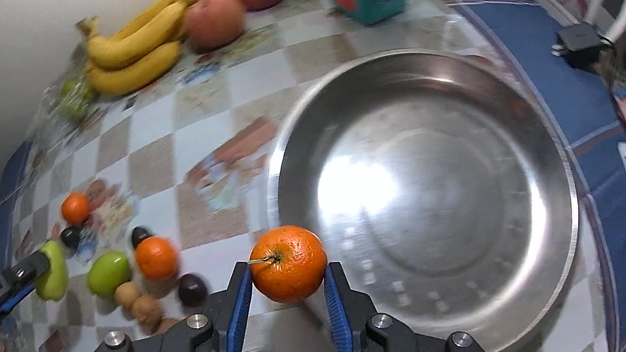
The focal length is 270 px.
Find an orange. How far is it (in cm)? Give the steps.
Pixel: (288, 270)
Opposite edges: (276, 302), (298, 227)
Span in the image = √((298 − 276)² + (302 − 227)²) = 78 px
Real span ≈ 3.7 cm
Depth = focal length × real span ÷ span in the image = 270 × 3.7 ÷ 78 = 12.8 cm
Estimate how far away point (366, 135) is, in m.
0.206
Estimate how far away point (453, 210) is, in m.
0.169
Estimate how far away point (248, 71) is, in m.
0.263
